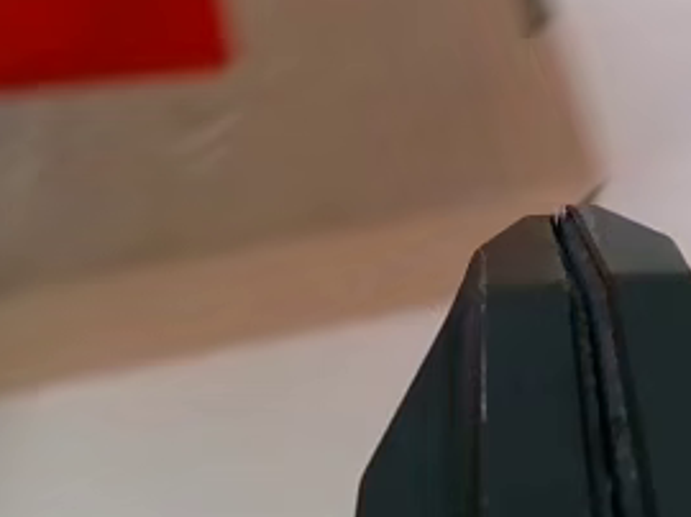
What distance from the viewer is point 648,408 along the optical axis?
0.205ft

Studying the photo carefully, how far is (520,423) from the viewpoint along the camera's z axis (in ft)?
0.206

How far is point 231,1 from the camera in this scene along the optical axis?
0.151m

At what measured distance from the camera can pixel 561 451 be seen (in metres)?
0.062

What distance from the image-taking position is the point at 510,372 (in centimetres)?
6.6

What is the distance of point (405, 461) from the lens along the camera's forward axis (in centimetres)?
6.5

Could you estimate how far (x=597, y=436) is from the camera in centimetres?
6.3

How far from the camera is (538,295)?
2.81 inches

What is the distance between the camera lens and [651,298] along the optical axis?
7.0 cm
